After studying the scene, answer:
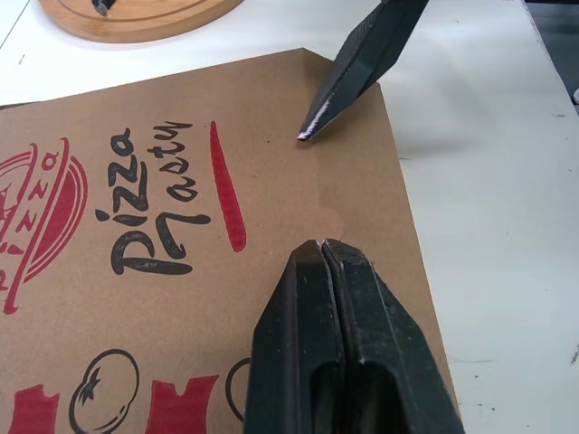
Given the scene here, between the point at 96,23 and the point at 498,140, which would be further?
the point at 96,23

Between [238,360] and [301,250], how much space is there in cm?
3.6

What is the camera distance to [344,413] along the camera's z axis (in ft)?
0.200

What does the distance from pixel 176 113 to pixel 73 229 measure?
6.2 centimetres

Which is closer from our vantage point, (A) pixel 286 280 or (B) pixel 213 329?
(A) pixel 286 280

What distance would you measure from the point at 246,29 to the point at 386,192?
0.190 m

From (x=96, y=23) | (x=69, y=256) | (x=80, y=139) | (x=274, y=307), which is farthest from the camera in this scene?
(x=96, y=23)

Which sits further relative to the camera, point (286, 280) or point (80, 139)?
point (80, 139)

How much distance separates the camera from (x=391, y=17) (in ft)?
0.397

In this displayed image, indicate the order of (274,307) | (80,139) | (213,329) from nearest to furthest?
(274,307) < (213,329) < (80,139)

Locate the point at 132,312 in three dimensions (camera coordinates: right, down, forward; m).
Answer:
(-0.050, 0.030, 0.113)

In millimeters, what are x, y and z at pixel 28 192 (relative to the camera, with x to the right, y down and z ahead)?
(-111, -11, 150)

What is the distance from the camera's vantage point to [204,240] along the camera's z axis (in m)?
0.120

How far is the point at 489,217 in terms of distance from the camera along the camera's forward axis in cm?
16.3

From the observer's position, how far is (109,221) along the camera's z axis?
13.3 centimetres

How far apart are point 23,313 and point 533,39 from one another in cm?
28.8

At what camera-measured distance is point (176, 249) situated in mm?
121

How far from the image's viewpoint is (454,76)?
0.675ft

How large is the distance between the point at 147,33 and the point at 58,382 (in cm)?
23.4

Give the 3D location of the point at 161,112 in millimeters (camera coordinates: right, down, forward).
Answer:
(-57, -46, 155)

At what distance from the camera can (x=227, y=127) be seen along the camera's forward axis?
0.143 meters

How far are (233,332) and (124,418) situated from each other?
0.038 metres

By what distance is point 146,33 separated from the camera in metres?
0.252
